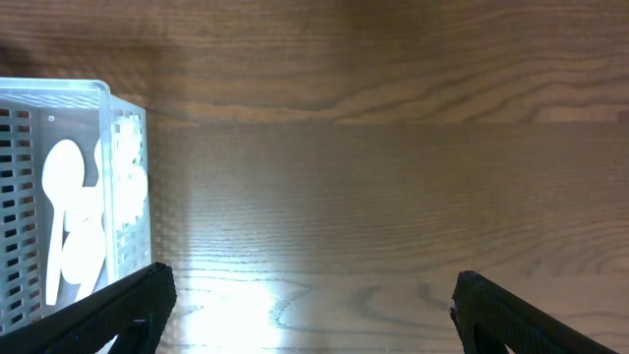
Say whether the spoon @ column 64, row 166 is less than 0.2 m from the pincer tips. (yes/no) no
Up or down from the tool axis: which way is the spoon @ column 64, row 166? down
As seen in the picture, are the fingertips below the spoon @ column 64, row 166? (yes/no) yes
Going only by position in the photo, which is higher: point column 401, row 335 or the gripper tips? the gripper tips
